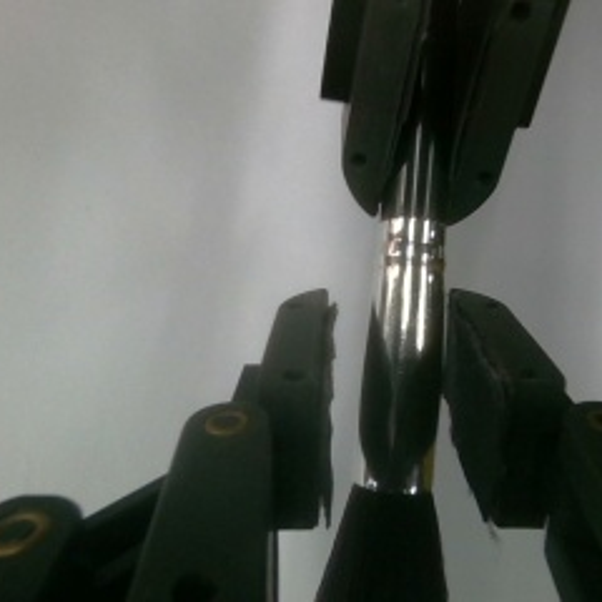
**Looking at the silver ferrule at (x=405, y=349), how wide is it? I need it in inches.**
0.4 inches

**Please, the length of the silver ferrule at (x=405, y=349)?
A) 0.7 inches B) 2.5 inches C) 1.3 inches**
B

